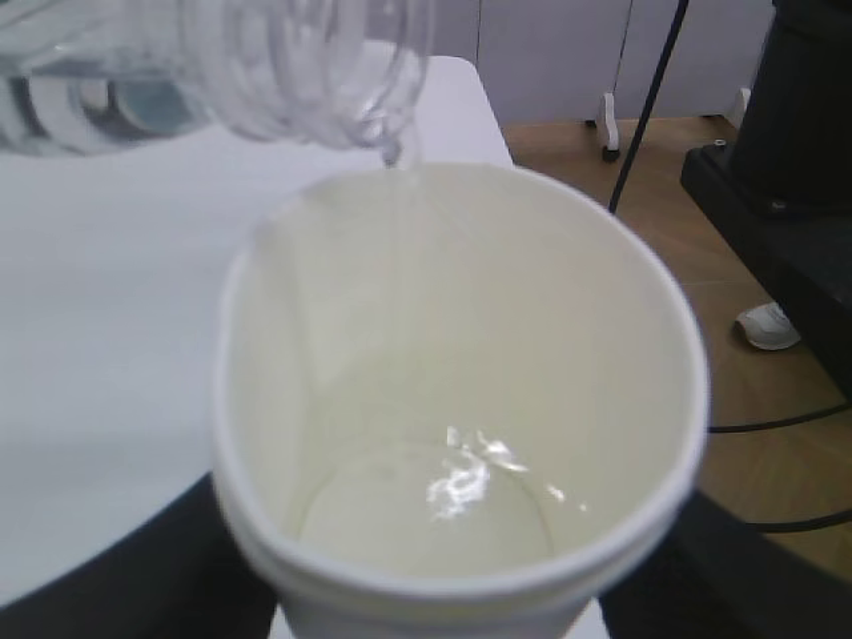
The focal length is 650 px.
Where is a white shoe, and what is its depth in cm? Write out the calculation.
Pixel: (767, 329)
Edges: (754, 309), (781, 349)
Apparent span = sqrt((781 - 754)^2 + (349 - 309)^2) = 48 px
Actual span ≈ 10.3 cm
Depth = focal length * actual span / apparent span = 650 * 10.3 / 48 = 139.5 cm
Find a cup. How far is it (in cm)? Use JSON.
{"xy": [459, 420], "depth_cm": 14.2}
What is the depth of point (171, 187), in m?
0.44
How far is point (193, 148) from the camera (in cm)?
48.1
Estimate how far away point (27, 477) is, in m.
0.27
